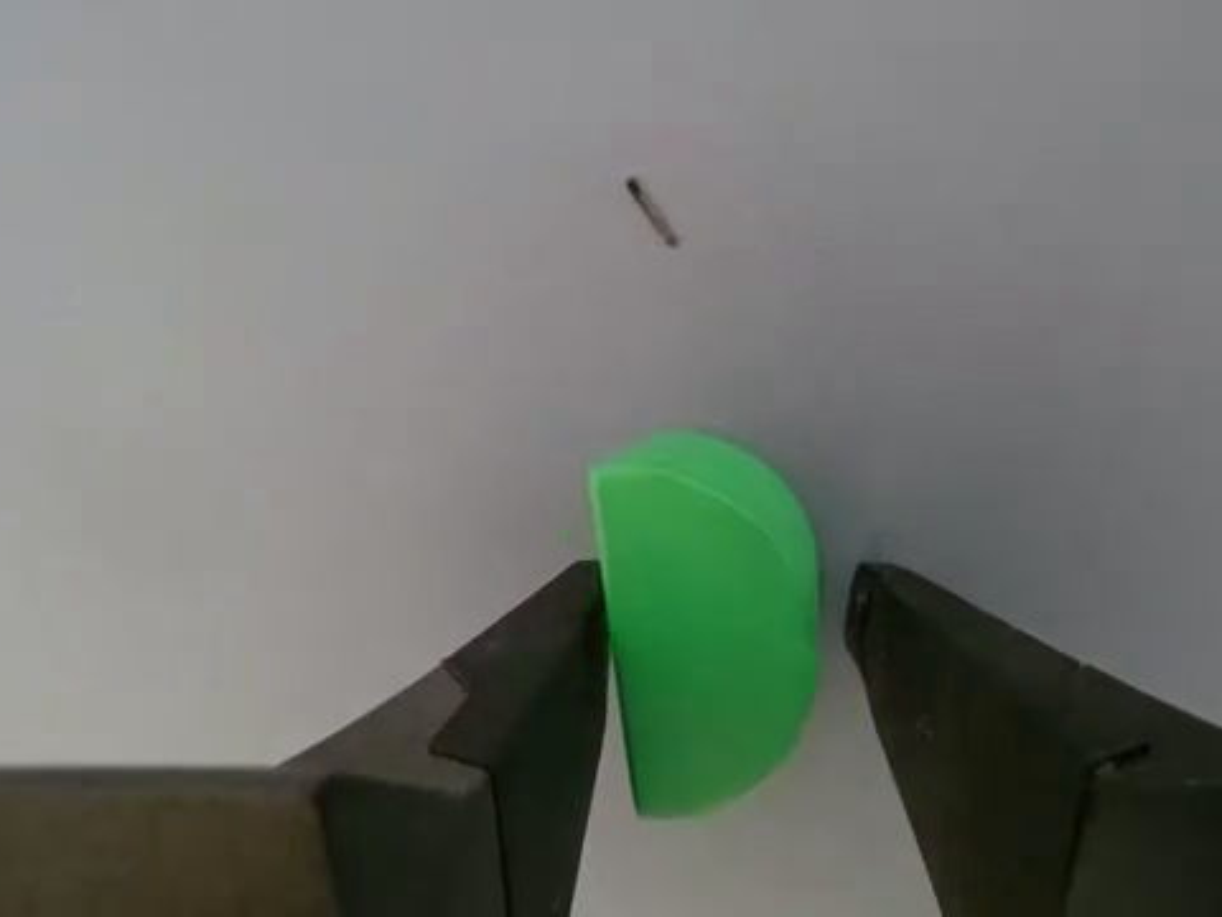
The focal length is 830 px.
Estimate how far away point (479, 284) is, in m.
0.108
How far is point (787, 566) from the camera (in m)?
0.087
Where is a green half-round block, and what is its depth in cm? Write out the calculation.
Location: (709, 625)
Endpoints: (608, 634), (817, 603)
Span in pixels = √((817 − 608)² + (634 − 603)²) = 211 px
Real span ≈ 2.3 cm
Distance = focal length × real span / span in pixels = 830 × 2.3 / 211 = 9.0 cm
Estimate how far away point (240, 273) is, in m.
0.115
